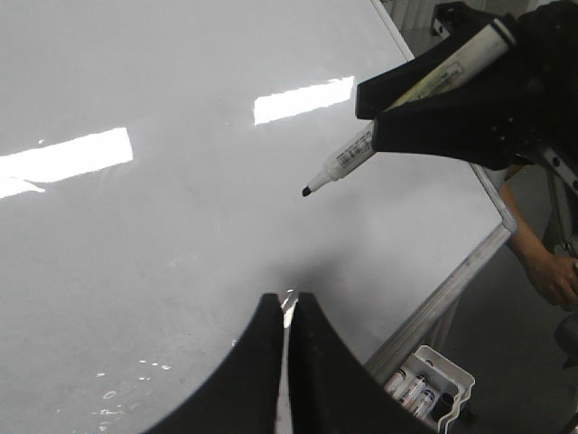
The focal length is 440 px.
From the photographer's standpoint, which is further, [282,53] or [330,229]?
[282,53]

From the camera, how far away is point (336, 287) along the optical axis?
0.336m

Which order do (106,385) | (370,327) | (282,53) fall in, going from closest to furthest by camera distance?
(106,385), (370,327), (282,53)

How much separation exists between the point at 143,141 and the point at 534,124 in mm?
221

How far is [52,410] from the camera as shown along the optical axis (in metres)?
0.203

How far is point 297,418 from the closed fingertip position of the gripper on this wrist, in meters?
0.029

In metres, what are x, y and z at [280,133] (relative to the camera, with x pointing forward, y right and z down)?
(0.366, -0.007, -0.054)

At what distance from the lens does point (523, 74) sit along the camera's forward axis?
21.8 cm

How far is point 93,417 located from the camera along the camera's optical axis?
8.32 inches

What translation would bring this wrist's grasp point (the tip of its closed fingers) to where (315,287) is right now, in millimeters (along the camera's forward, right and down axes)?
(208, 19, 32)

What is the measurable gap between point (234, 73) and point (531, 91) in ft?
0.732

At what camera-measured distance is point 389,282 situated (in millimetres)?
375

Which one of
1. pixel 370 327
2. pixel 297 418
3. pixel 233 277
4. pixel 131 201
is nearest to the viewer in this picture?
pixel 297 418

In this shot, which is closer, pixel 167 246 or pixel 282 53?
pixel 167 246

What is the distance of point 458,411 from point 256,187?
1.185 feet

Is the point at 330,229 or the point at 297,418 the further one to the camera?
the point at 330,229

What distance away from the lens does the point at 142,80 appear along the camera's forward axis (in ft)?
0.978

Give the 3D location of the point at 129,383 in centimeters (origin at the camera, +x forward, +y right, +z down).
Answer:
(22.6, -8.0, 9.3)

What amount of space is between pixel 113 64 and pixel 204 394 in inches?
10.53

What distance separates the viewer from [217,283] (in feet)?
0.907

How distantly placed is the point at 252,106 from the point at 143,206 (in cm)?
13.3

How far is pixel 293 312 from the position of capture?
0.099m

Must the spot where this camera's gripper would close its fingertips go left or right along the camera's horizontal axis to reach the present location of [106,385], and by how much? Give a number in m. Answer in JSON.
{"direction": "left", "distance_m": 0.089}

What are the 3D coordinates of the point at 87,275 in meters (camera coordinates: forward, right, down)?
(0.233, -0.105, 0.040)

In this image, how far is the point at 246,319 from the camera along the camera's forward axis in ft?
0.914

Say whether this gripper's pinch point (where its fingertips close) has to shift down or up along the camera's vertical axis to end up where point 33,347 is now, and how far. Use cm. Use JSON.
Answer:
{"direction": "down", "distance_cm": 3.6}

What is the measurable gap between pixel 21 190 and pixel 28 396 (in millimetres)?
99
